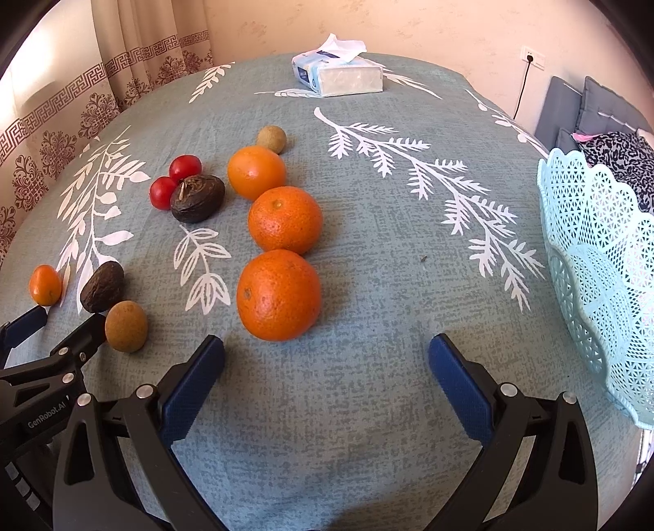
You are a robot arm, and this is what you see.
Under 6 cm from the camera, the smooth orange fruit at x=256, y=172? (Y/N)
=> N
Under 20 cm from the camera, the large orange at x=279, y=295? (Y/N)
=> Y
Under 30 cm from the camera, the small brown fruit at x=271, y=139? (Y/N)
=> Y
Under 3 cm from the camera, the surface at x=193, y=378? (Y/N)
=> N
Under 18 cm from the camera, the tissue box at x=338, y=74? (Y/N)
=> N
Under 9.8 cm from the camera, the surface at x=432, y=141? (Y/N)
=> N
